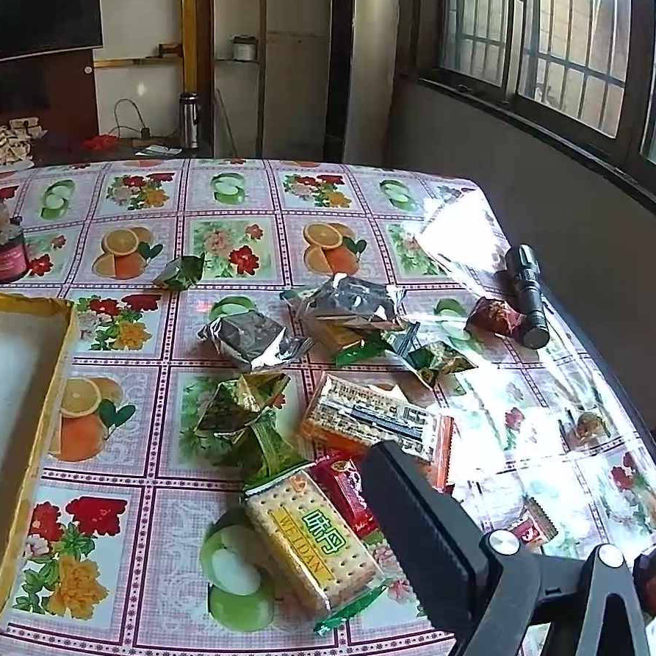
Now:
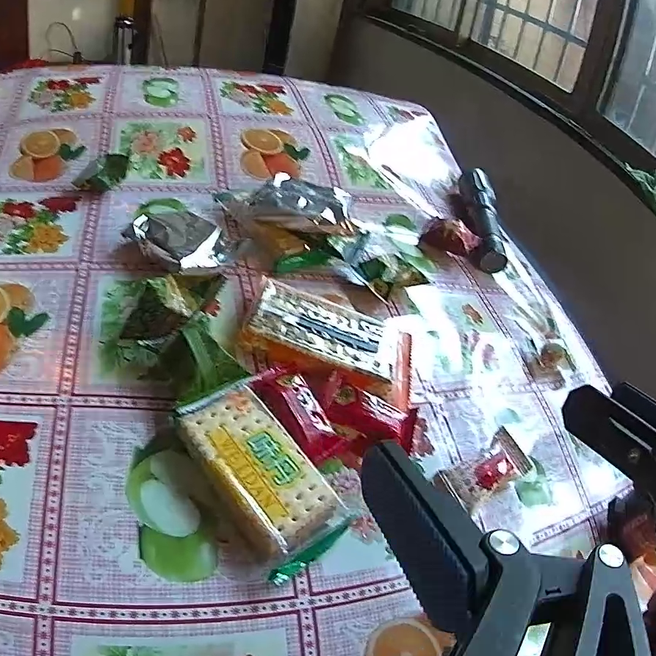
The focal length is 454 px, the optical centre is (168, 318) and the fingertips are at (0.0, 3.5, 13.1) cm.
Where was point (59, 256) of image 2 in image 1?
[142, 353]
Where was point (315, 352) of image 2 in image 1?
[365, 440]
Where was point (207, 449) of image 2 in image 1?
[269, 525]
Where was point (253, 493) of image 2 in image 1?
[305, 560]
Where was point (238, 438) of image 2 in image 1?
[295, 516]
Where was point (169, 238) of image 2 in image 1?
[240, 339]
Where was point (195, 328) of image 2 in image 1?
[261, 422]
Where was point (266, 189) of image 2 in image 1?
[325, 290]
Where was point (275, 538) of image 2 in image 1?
[320, 597]
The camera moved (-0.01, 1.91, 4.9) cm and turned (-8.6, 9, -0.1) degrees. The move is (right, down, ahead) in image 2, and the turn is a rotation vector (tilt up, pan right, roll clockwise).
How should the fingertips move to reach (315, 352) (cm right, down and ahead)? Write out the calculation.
In image 1: (365, 440)
Lens distortion: too large to triangulate
Estimated depth: about 27.0 cm
Right of the camera: about 9.1 cm
Down from the camera: about 2.1 cm
Offset = (right, down, depth) - fingertips = (9.1, 2.1, 27.0) - (0.0, 3.5, 13.1) = (9.1, -1.4, 13.9) cm
Between the fingers? no
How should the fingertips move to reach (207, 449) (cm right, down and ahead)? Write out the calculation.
In image 1: (269, 525)
Lens distortion: too large to triangulate
Estimated depth: about 21.9 cm
Right of the camera: about 1.9 cm
Down from the camera: about 6.5 cm
Offset = (right, down, depth) - fingertips = (1.9, 6.5, 21.9) - (0.0, 3.5, 13.1) = (1.9, 3.0, 8.8) cm
Between the fingers? no
